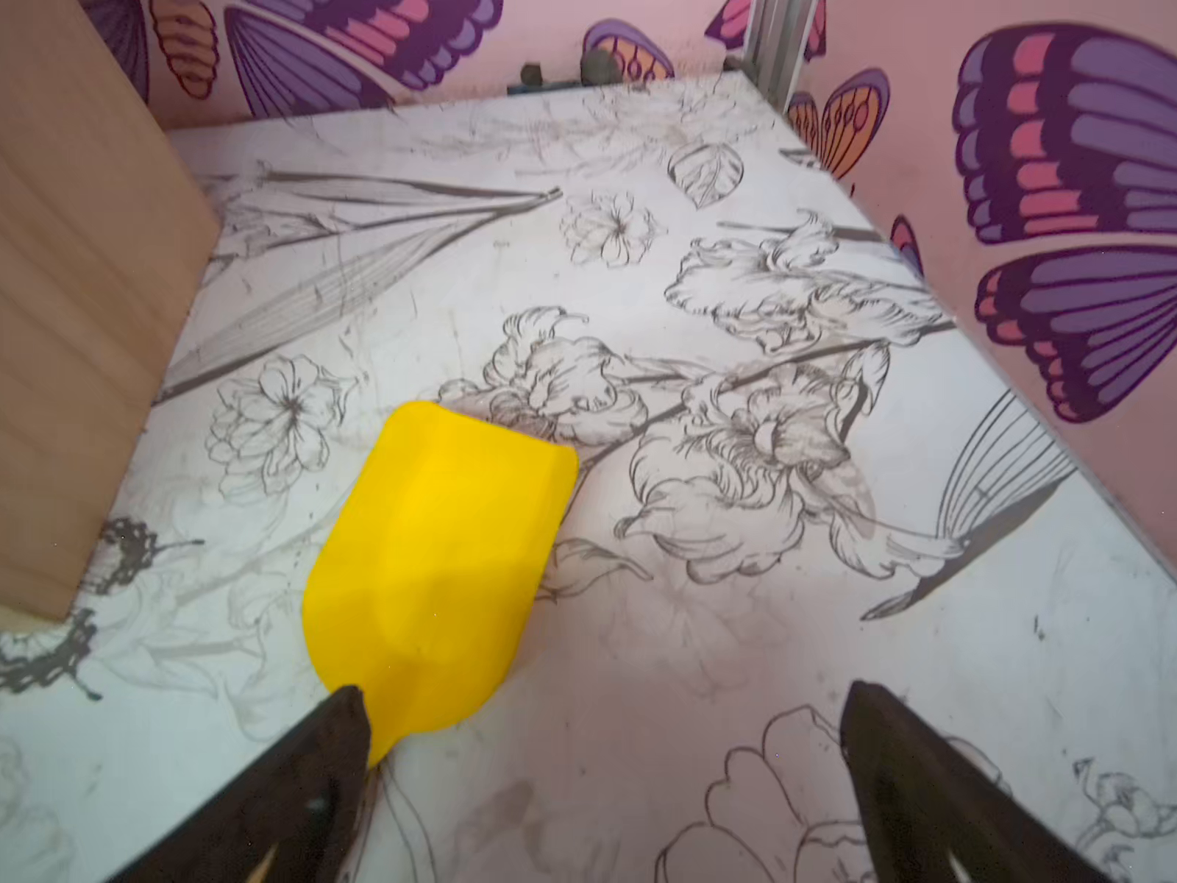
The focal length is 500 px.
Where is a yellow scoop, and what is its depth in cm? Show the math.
Position in the image: (427, 572)
Endpoints: (321, 554), (523, 625)
Size in pixels = √((523 - 321)² + (625 - 554)²) = 214 px
Physical size ≈ 6.5 cm
Distance from the camera = focal length · physical size / size in pixels = 500 · 6.5 / 214 = 15.2 cm
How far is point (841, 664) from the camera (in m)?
0.149
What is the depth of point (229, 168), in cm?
29.6
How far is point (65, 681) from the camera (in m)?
0.145
